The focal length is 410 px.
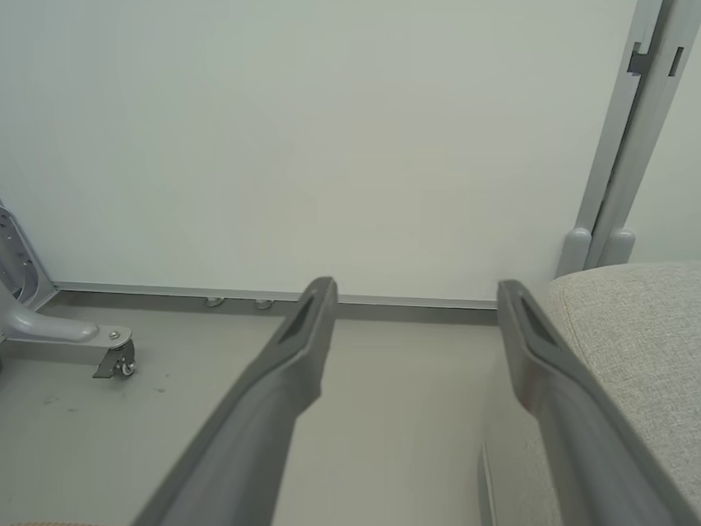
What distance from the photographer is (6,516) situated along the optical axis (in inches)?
21.97

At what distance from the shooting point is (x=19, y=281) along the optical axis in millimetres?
803

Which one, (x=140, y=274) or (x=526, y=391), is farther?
(x=140, y=274)

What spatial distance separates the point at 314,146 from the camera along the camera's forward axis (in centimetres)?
59.7

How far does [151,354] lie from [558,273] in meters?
0.732

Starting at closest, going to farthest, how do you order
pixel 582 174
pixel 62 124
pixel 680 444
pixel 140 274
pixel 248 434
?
pixel 248 434 → pixel 680 444 → pixel 582 174 → pixel 62 124 → pixel 140 274

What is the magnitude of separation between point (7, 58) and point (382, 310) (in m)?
0.701

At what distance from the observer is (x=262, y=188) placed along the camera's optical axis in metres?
0.650

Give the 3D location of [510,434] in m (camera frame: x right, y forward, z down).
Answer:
(0.141, 0.344, 0.152)

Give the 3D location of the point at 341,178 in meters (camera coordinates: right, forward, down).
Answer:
(-0.012, 0.618, -0.128)

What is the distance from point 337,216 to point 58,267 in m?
0.550

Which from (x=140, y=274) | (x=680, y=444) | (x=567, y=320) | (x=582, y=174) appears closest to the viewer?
(x=680, y=444)

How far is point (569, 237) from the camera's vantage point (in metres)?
0.606

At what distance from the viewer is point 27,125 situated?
648 millimetres

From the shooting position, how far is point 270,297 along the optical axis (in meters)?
0.780

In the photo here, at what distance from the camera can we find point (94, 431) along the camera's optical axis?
25.71 inches

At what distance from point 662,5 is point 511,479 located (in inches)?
22.05

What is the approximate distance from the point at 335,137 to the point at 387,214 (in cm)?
14.3

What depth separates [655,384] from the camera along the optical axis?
0.241 m

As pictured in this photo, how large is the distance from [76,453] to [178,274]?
308 mm

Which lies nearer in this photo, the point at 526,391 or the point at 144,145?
the point at 526,391

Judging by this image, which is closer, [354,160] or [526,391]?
[526,391]

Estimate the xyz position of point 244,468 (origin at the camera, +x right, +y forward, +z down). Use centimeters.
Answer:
(-1.6, 6.6, 3.2)
